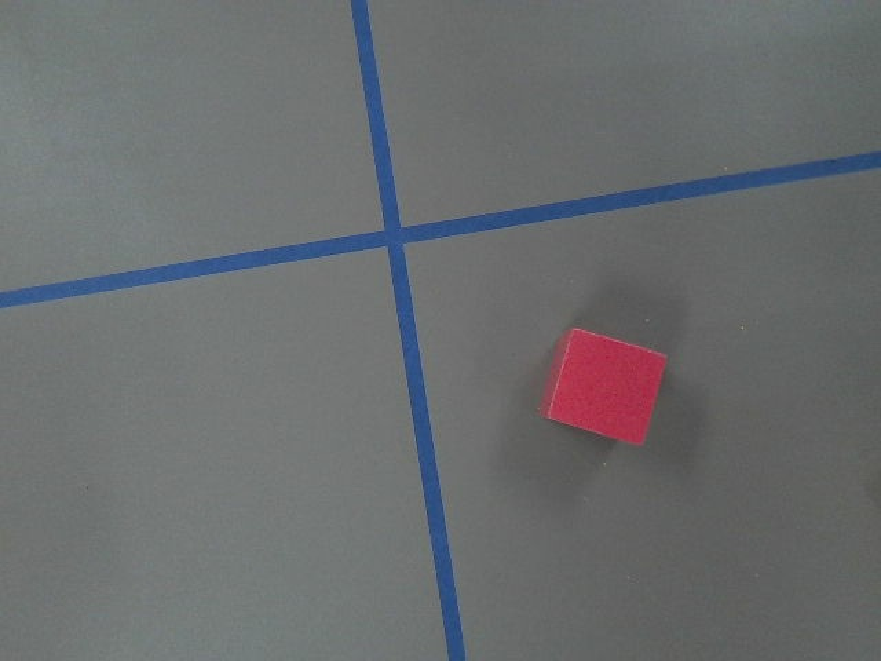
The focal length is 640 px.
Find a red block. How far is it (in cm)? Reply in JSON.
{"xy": [603, 382], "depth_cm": 33.3}
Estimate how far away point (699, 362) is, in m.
0.381
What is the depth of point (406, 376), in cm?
38.8
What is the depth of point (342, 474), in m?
0.386
